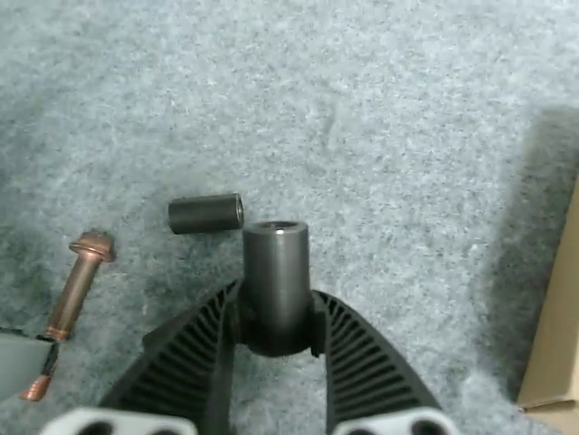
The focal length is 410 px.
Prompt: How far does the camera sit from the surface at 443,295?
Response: 18.3 cm.

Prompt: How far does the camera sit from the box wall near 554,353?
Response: 14.7 cm.

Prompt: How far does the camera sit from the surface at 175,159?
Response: 22.6 cm.

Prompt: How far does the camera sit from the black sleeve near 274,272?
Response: 10.3 cm.

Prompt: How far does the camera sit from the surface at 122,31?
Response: 28.2 cm.

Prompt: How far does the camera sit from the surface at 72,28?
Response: 28.5 cm.

